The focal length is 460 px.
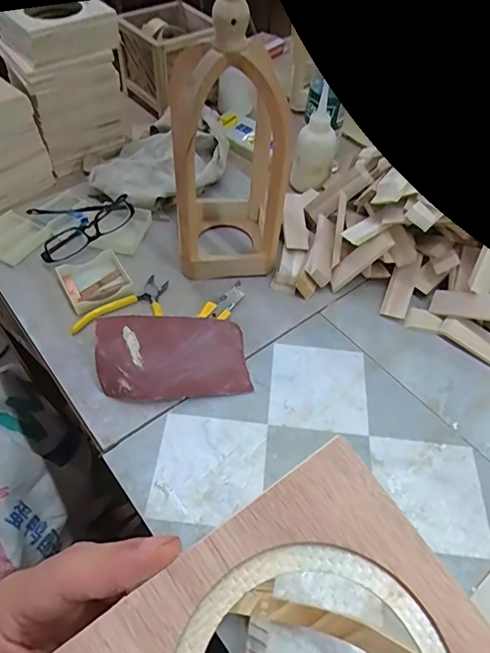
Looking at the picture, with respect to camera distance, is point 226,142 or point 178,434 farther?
point 226,142

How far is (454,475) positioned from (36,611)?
0.397m

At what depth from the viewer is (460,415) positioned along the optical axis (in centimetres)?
49.3

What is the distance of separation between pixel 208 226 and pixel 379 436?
366mm

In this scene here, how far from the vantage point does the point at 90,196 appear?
65.8 cm

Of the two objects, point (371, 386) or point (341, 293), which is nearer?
point (371, 386)

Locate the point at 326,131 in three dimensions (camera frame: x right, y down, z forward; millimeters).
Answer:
(116, -278, 657)

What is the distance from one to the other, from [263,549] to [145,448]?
0.309m

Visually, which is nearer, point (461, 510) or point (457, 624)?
point (457, 624)

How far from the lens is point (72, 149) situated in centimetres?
69.5

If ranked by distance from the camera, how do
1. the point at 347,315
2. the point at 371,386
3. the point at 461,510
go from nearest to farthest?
the point at 461,510 < the point at 371,386 < the point at 347,315

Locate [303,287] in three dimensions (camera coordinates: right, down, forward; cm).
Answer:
(7.2, -4.9, 57.2)

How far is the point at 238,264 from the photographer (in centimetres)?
57.8

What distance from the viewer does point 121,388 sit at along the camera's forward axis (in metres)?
0.470

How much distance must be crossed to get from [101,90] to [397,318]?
1.759 feet

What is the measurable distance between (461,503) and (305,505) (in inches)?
13.31

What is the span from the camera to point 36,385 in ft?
2.719

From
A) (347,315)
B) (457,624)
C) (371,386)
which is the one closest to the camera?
(457,624)

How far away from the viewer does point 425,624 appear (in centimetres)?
15.7

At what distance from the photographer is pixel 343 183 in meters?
0.606

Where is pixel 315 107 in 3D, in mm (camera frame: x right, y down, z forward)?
(99, -307, 647)

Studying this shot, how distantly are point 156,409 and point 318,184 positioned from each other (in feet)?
1.384

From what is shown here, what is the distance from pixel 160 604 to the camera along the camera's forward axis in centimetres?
15.4
